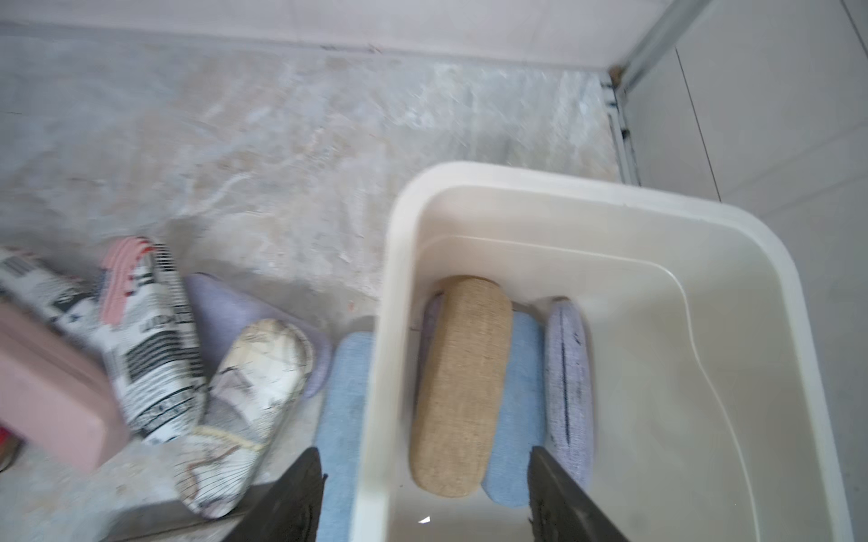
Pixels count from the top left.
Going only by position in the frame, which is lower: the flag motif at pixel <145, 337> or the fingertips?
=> the fingertips
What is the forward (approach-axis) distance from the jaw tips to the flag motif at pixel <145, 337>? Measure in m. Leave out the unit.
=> 0.123
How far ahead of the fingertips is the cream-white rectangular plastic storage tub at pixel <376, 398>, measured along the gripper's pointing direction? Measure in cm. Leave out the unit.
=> 3.3
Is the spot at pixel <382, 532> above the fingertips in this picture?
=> no
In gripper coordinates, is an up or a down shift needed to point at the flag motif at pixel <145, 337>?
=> down
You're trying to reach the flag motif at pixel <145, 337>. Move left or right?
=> left
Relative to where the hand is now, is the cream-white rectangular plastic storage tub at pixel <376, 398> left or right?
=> left
